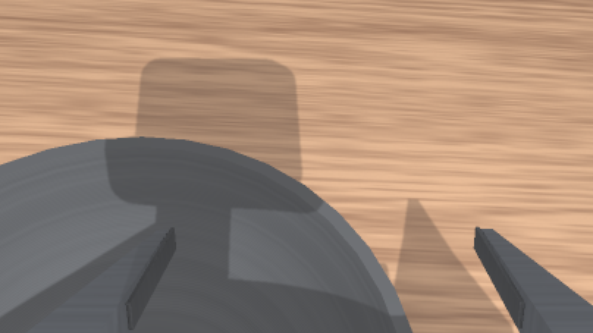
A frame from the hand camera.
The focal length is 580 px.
Aligning the TCP with the spot at pixel x=31, y=214 requires a shift to the left.
The arm's lateral step to align the jaws with the spot at pixel x=320, y=305 is 0.1 cm left.
In the gripper's forward direction, the gap from the tips to the spot at pixel x=320, y=305 measures 0.5 cm.
As shown by the wrist cam, the gripper reaches the spot at pixel x=320, y=305 in aim by moving down.
